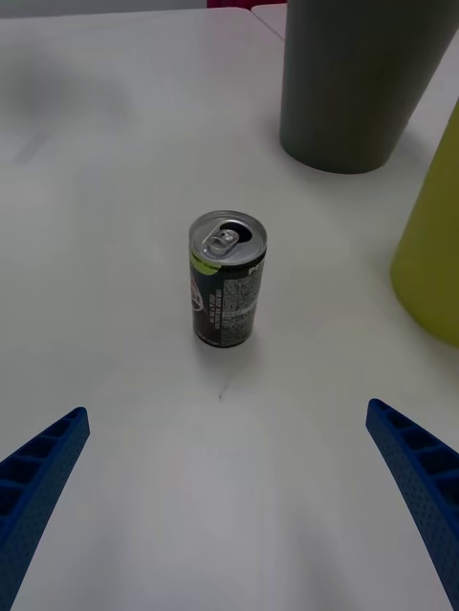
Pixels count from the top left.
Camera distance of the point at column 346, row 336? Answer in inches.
Approximately 12.8 in.

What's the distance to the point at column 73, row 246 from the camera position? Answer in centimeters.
Maybe 36.9 cm.

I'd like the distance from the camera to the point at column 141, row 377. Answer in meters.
Depth: 0.288 m.

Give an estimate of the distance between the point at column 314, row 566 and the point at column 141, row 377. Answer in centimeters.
That's roughly 16.9 cm.

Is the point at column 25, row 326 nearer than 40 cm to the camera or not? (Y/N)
Y

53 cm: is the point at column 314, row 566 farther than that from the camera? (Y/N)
N

